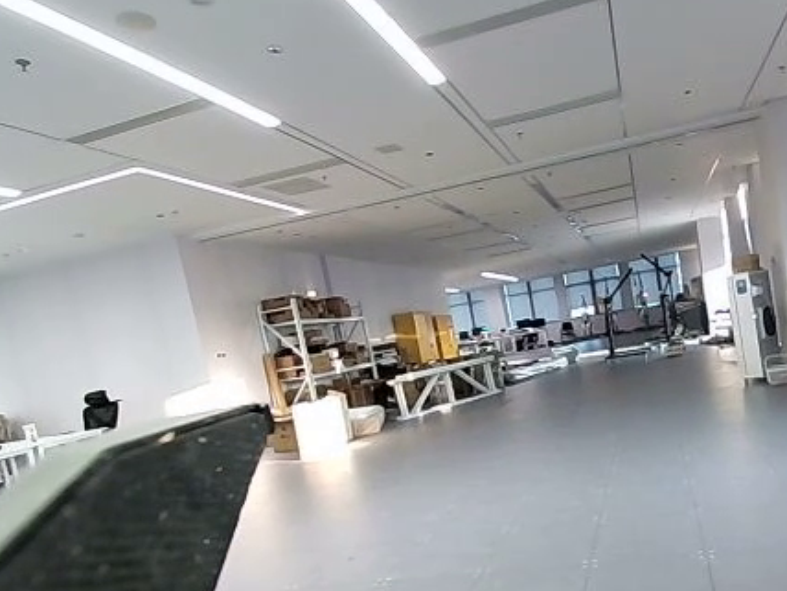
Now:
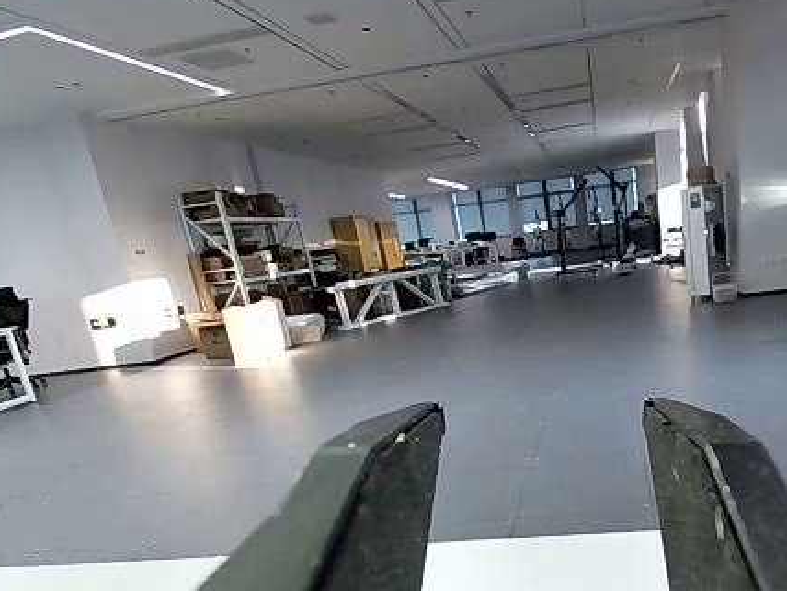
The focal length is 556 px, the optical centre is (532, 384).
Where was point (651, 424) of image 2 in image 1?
on the gripper
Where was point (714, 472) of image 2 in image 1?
on the gripper
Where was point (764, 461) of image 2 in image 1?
on the gripper
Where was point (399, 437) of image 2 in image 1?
on the gripper
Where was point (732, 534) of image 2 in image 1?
on the gripper
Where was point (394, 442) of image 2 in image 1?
on the gripper
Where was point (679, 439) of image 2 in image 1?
on the gripper
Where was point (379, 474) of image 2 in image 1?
on the gripper
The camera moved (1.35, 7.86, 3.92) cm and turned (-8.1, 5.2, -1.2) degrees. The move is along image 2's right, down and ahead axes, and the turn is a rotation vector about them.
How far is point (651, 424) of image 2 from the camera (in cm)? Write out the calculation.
Same point in image 1: it moves with the camera, so can't triangulate
Depth ≈ 9.2 cm
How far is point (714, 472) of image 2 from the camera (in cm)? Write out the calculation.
Same point in image 1: it moves with the camera, so can't triangulate
Depth ≈ 6.8 cm
